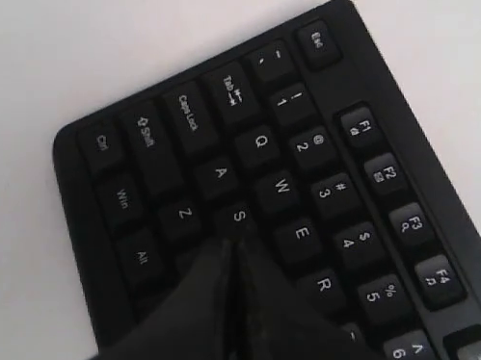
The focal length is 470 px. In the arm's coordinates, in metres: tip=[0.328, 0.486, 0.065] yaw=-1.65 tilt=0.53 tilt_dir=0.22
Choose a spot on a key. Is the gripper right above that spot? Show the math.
Key: pixel (152, 149)
Where the gripper would land: (256, 273)
Offset right in the picture ≈ -0.039 m
Offset up in the picture ≈ 0.048 m
Picture right, in the arm's axes = (cos(yaw), sin(yaw)) = (cos(-1.65), sin(-1.65)) = (-0.079, -0.997)
Picture up, in the arm's axes = (-sin(yaw), cos(yaw)) = (0.997, -0.079)
Move = offset right · picture right + offset up · picture up = -0.039 · (-0.079, -0.997) + 0.048 · (0.997, -0.079) = (0.051, 0.035) m
New position = tip + move = (0.328, 0.486) + (0.051, 0.035) = (0.379, 0.521) m
Distance to move = √(0.051² + 0.035²) = 0.062 m
Lined up (within 0.02 m)? 0.062 ≥ 0.02, so no
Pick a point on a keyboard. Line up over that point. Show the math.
Keyboard: pixel (289, 139)
Where the gripper would land: (256, 273)
Offset right in the picture ≈ 0.014 m
Offset up in the picture ≈ 0.051 m
Picture right, in the arm's axes = (cos(yaw), sin(yaw)) = (cos(-1.65), sin(-1.65)) = (-0.079, -0.997)
Picture up, in the arm's axes = (-sin(yaw), cos(yaw)) = (0.997, -0.079)
Move = offset right · picture right + offset up · picture up = 0.014 · (-0.079, -0.997) + 0.051 · (0.997, -0.079) = (0.050, -0.018) m
New position = tip + move = (0.328, 0.486) + (0.050, -0.018) = (0.378, 0.468) m
Distance to move = √(0.050² + (-0.018)²) = 0.053 m
Lined up already (within 0.02 m)? 0.053 ≥ 0.02, so no
